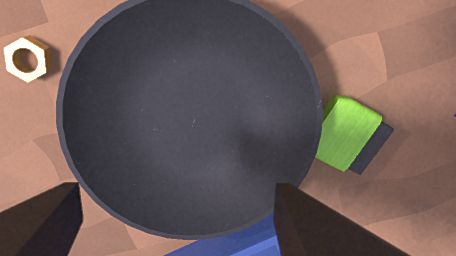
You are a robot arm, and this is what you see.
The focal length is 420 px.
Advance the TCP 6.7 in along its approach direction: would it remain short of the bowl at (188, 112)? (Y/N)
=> N
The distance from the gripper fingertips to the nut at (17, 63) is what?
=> 5.4 in
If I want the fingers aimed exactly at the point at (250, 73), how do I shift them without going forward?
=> right by 1.3 in, up by 0.8 in
